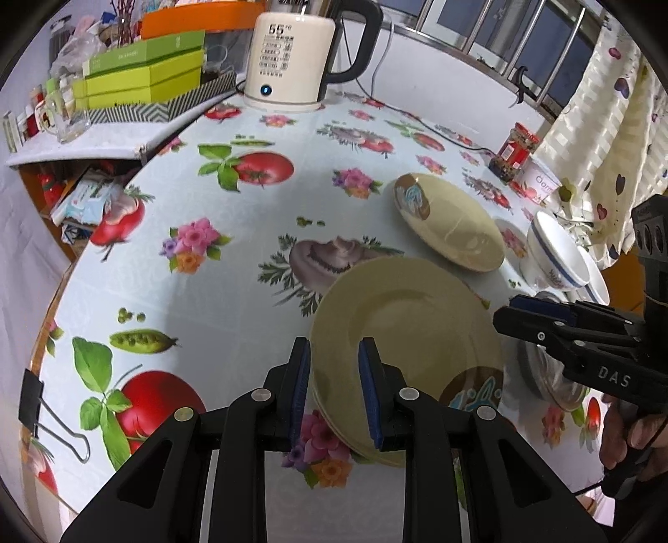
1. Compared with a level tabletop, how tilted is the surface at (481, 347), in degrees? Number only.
27
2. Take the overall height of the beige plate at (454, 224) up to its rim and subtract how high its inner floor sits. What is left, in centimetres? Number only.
1.2
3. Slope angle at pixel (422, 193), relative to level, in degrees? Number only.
14
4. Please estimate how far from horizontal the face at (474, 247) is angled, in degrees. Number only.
13
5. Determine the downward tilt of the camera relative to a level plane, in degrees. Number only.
53
